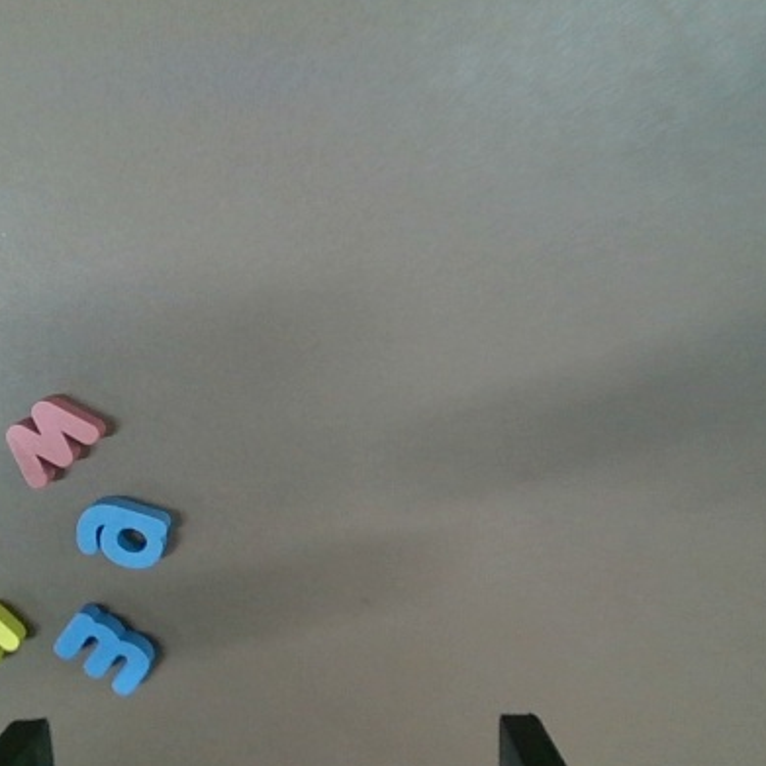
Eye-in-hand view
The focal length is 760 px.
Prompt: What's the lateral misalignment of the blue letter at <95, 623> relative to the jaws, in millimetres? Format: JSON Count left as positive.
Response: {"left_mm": 79}

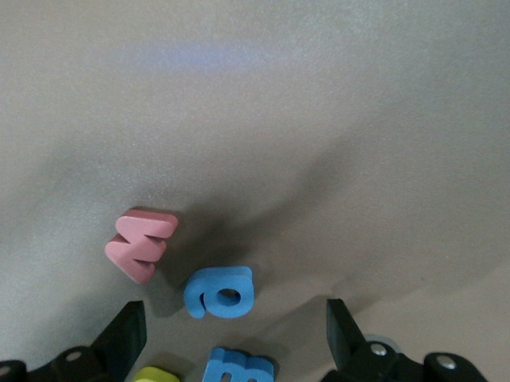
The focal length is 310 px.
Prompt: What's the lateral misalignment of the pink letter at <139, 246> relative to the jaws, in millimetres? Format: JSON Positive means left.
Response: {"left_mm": 42}

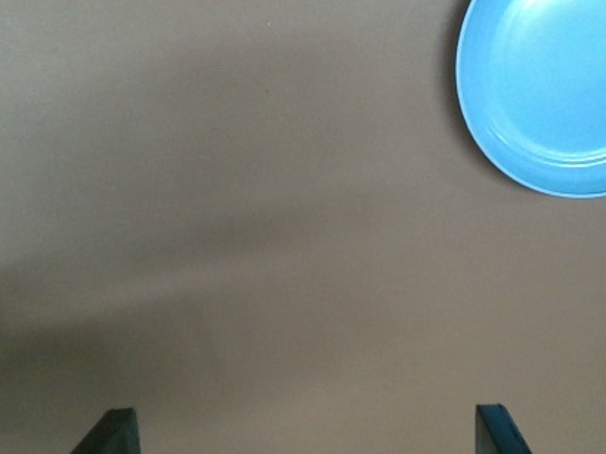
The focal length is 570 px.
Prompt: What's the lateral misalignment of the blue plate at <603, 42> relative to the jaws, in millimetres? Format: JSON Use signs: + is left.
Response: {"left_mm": -194}

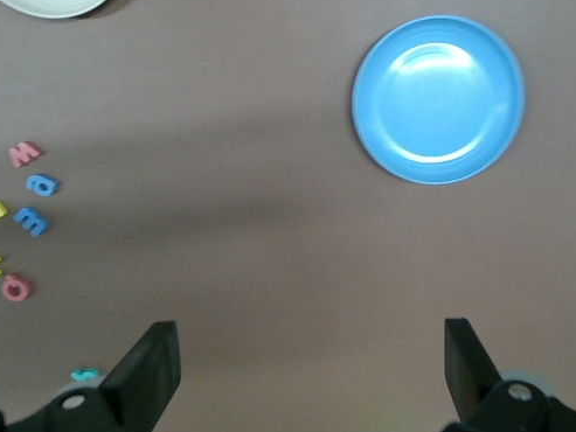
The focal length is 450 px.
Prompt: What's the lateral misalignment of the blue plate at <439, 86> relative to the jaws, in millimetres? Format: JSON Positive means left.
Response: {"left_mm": -131}

